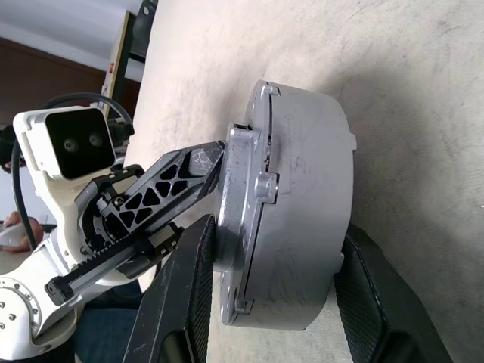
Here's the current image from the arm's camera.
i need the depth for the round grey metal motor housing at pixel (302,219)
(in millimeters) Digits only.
74
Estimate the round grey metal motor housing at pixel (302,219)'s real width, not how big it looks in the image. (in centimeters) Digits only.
3.4
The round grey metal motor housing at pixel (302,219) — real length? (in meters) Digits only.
0.072
